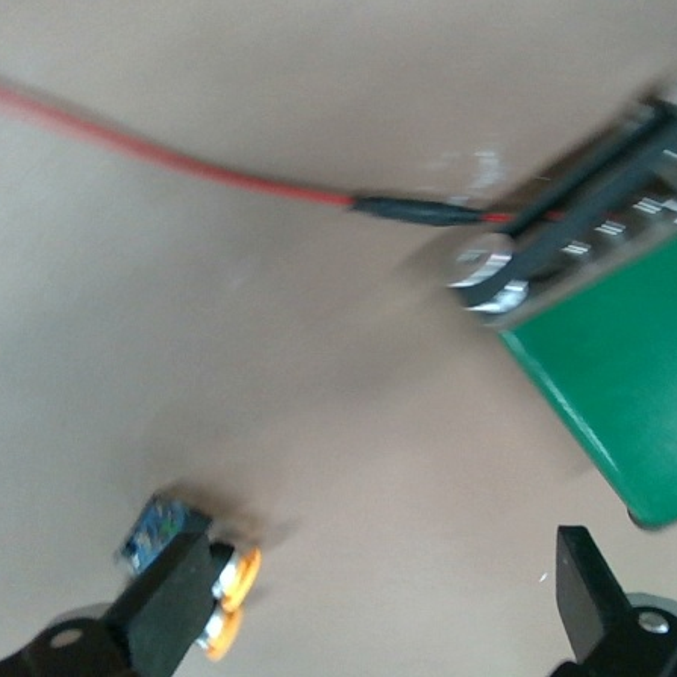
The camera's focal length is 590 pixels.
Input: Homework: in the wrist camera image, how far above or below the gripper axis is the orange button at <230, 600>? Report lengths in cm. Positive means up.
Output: -12.9
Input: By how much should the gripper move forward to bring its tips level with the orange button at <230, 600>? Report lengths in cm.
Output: 18.7
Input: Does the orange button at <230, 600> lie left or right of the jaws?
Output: left
